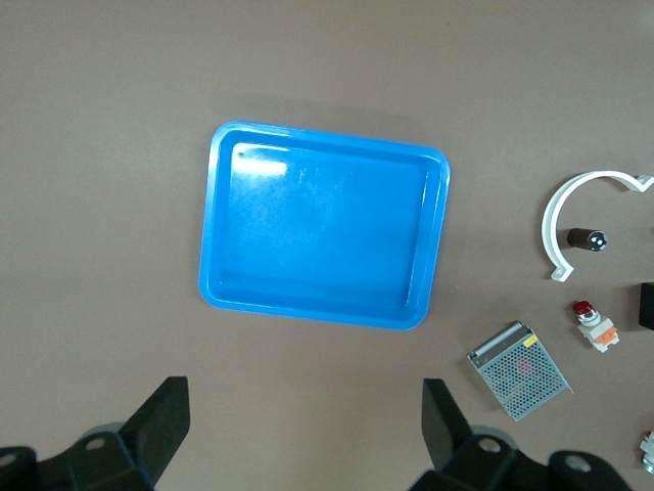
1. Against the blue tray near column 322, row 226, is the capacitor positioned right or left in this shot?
right
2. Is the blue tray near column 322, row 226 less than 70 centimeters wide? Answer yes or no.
yes
